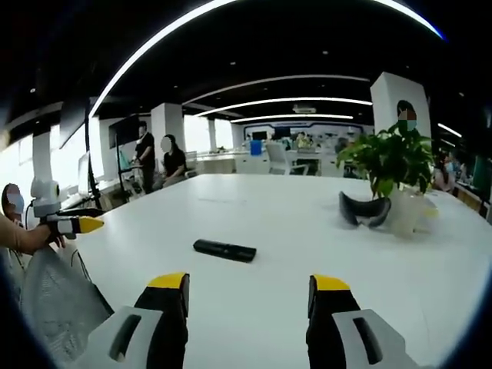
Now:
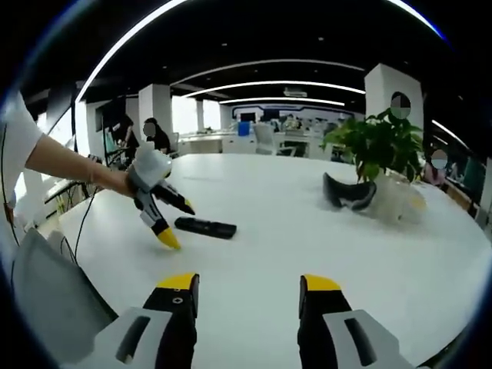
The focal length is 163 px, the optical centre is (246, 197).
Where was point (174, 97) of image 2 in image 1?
[186, 116]
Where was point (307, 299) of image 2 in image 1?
on the gripper
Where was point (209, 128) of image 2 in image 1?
[222, 148]
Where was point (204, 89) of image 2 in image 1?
[215, 108]
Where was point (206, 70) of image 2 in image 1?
[216, 89]
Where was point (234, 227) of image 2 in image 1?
[254, 250]
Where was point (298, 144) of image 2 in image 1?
[310, 162]
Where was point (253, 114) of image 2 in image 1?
[264, 132]
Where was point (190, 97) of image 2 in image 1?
[202, 116]
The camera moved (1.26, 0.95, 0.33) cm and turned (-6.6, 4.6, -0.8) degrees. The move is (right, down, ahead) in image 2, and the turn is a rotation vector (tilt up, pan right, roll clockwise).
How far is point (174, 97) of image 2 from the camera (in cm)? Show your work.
In image 1: (186, 116)
Lens distortion: too large to triangulate
Depth ≈ 405.7 cm
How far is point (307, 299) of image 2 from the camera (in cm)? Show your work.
In image 1: it moves with the camera, so can't triangulate
Depth ≈ 7.4 cm
